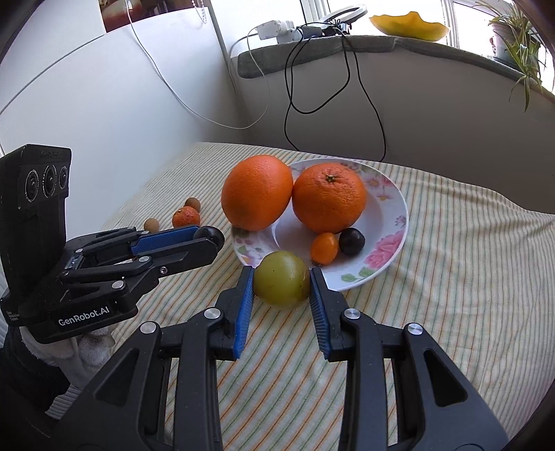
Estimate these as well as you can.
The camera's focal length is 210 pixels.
[request] Am I right that the dark fruit at pixel (351, 240) is wider than 4 centimetres? Format: JSON
[reply] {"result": false}
[request] From this photo, how wide is the smaller orange at pixel (324, 248)? I need it in centimeters. Format: JSON
[reply] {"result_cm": 2.5}
[request] What's the distance to the green plum at pixel (282, 276) from the camera position? I need it in centimeters. Format: JSON
[reply] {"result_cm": 10.7}
